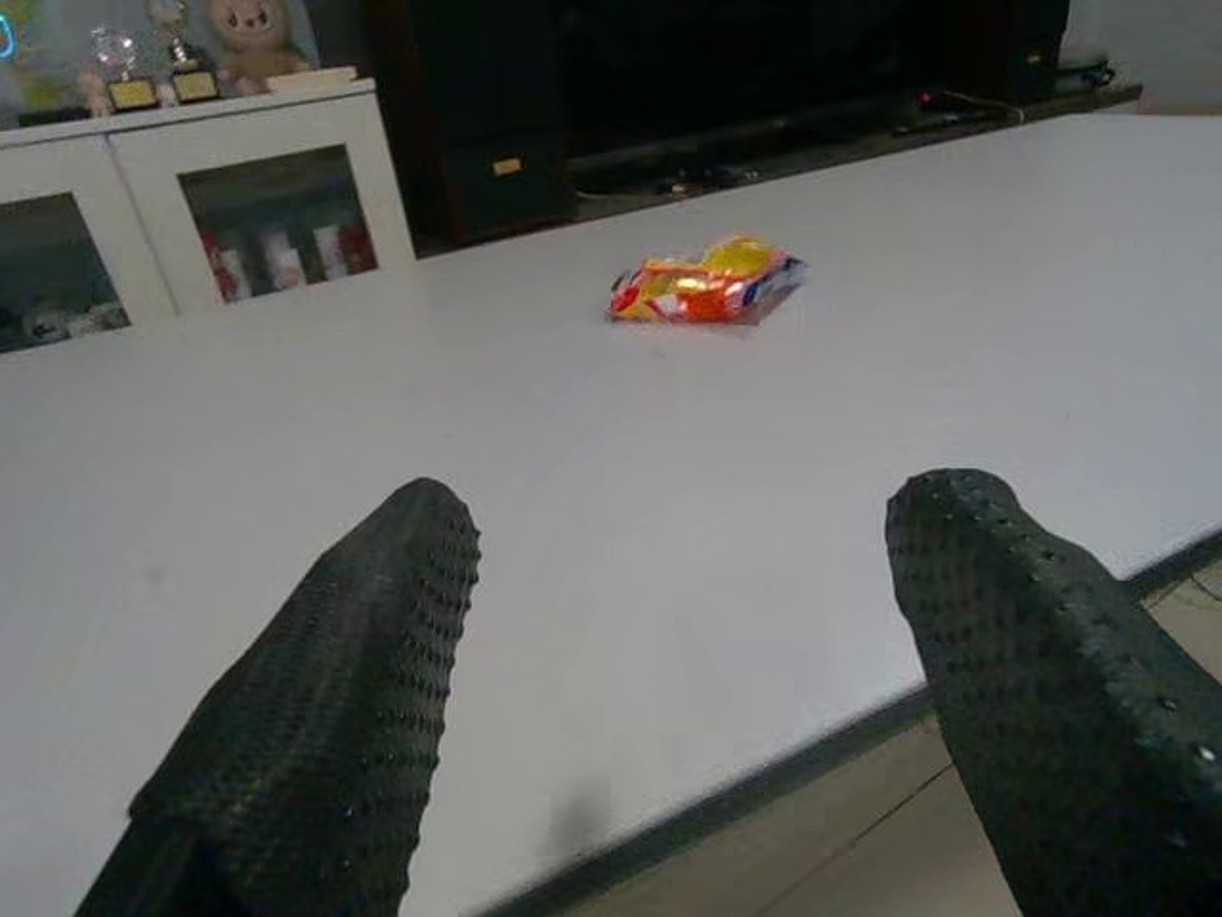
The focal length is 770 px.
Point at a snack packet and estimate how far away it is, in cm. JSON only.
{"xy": [739, 277], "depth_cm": 51.0}
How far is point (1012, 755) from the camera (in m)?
0.074
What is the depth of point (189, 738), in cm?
6.1
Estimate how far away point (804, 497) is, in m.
0.305
